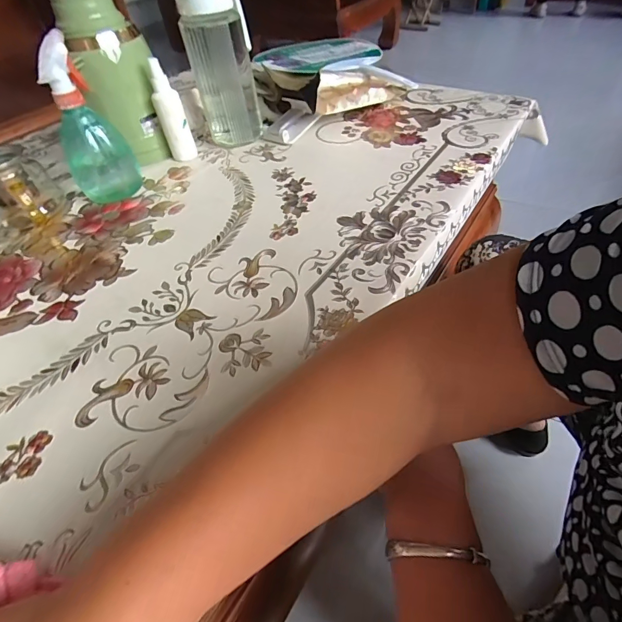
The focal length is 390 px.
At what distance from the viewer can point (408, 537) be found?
259 mm

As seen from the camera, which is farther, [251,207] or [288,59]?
[288,59]

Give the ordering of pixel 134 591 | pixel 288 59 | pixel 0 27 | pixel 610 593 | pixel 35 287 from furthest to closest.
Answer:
pixel 0 27 > pixel 288 59 > pixel 35 287 > pixel 610 593 > pixel 134 591

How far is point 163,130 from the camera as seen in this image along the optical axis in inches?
22.83

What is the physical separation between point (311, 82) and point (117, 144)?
0.29m

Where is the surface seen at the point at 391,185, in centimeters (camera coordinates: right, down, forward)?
(10.8, -17.0, 50.3)

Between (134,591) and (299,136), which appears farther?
(299,136)

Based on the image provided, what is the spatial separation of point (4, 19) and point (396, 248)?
1.92 m

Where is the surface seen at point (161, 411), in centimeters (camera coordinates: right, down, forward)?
(-11.8, 7.8, 31.7)

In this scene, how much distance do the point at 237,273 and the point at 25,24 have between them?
6.009ft

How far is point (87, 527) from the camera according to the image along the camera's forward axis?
0.27 metres

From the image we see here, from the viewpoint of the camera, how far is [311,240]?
44.4cm

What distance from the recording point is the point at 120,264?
446 mm

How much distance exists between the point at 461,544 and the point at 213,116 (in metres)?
0.65

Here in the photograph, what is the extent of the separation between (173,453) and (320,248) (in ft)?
0.82

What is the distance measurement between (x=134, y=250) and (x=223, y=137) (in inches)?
10.53

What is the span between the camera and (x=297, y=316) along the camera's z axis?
0.37m

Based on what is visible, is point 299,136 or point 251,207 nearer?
point 251,207

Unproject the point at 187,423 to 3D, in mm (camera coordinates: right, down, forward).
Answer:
(-95, 86, 308)

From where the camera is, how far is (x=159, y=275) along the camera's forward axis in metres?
0.43

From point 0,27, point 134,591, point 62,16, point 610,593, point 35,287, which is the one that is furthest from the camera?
point 0,27

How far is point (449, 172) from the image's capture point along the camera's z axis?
20.01 inches

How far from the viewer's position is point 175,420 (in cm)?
31.1
